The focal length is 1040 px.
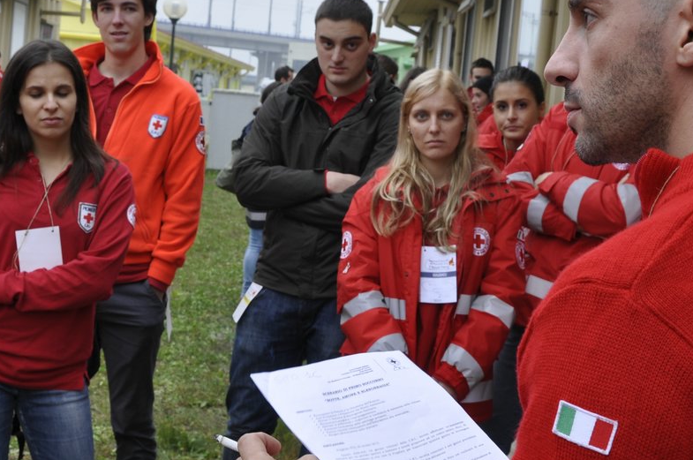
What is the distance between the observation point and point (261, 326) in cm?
440

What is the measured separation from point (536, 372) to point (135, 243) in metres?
3.26

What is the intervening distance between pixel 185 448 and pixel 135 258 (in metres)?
1.90

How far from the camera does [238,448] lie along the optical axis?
172 cm

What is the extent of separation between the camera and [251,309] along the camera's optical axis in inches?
175

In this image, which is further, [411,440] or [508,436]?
[508,436]

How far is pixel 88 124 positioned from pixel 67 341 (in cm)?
80

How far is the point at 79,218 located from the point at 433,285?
128 cm

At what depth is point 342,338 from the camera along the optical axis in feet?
14.1

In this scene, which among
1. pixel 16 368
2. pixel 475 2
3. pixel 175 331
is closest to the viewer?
pixel 16 368

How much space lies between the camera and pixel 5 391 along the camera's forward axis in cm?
345

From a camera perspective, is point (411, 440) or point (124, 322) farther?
point (124, 322)

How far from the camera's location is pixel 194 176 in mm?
4598

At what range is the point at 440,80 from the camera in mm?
4041

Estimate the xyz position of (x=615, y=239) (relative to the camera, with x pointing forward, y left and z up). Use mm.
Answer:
(1373, -355, -13)

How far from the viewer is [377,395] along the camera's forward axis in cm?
190

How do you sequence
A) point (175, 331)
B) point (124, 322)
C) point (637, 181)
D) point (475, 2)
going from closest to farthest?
point (637, 181)
point (124, 322)
point (175, 331)
point (475, 2)

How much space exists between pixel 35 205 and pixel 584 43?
248cm

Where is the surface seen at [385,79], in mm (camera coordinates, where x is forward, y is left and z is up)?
(4599, -172, 664)

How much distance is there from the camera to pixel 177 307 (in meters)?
9.40

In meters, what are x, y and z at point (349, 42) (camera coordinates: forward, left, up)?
(4.42, -0.01, 0.80)

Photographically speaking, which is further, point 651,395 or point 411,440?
point 411,440

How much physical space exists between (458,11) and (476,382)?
46.2ft
